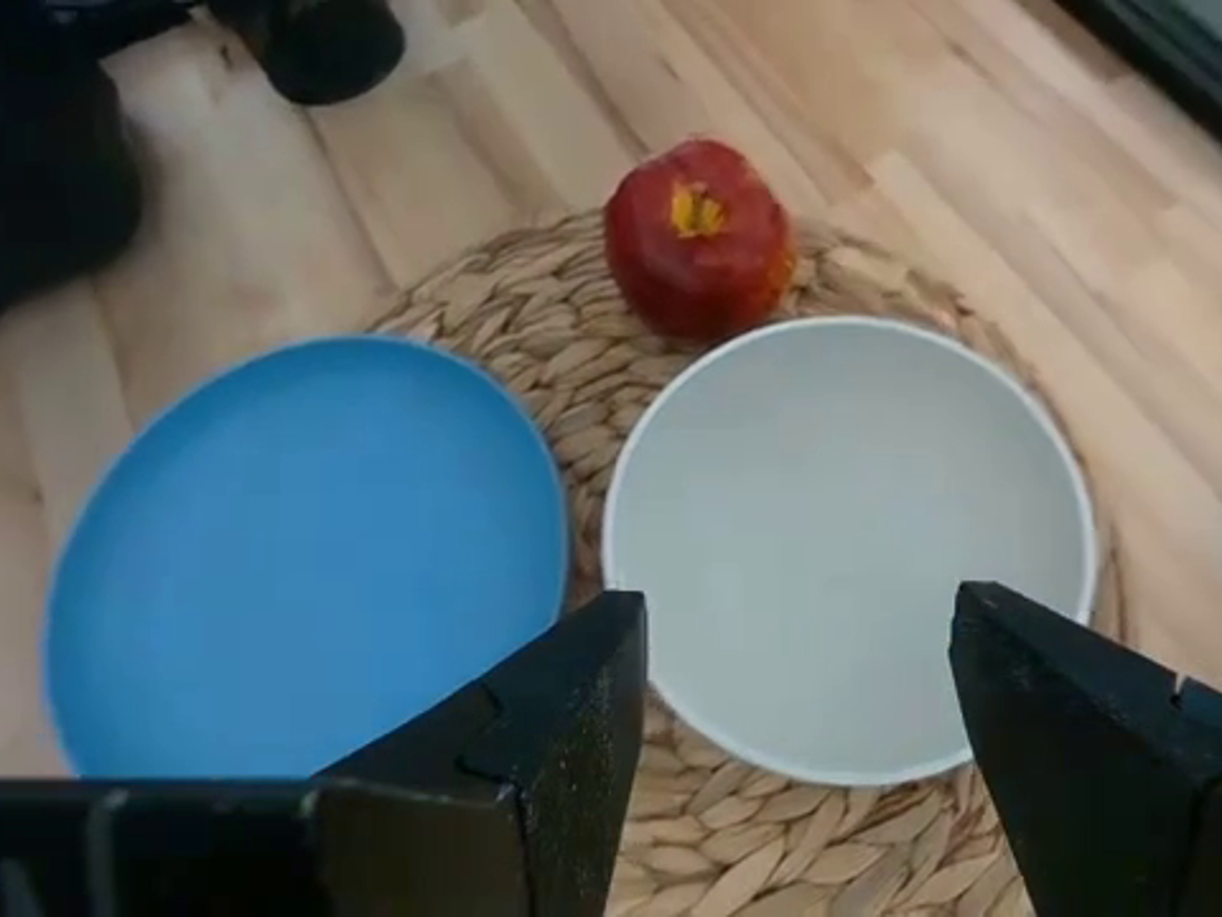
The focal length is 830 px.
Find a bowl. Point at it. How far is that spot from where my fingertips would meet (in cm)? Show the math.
Where the fingertips would meet: pixel (809, 605), depth ≈ 10.9 cm
Bowl: pixel (846, 548), depth ≈ 30.8 cm
Forward = object depth − fingertip depth = 30.8 − 10.9 = 19.9 cm
Right of the fingertips ≈ 3.3 cm
Down from the fingertips ≈ 1.3 cm
Distance = √(forward² + right² + down²) = √(19.9² + 3.3² + 1.3²) = 20.2 cm
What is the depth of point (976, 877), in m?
0.278
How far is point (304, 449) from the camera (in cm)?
33.9
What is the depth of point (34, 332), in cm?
41.0
